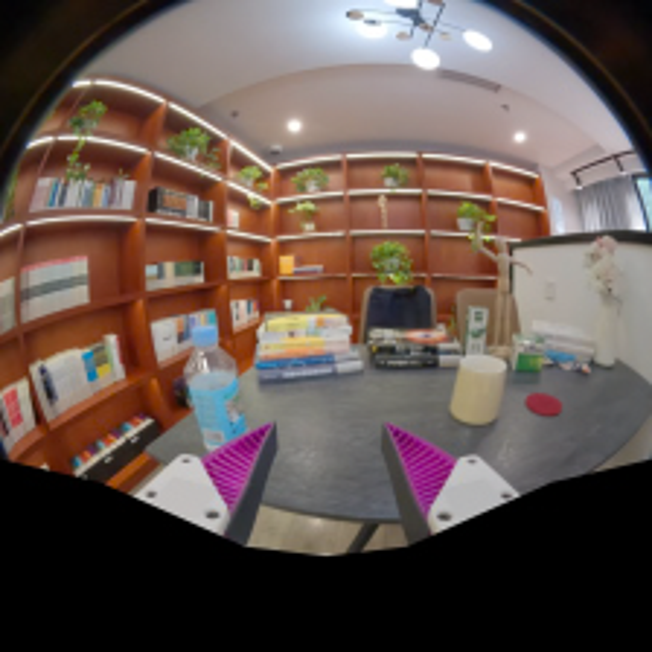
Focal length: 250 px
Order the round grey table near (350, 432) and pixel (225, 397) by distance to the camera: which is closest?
pixel (225, 397)
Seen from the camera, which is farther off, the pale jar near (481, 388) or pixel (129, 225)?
pixel (129, 225)
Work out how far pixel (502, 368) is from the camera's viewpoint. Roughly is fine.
around 0.30 m
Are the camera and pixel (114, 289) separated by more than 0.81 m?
yes
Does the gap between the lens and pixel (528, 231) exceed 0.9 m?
yes
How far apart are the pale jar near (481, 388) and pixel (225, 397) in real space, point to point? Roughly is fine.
around 0.33 m
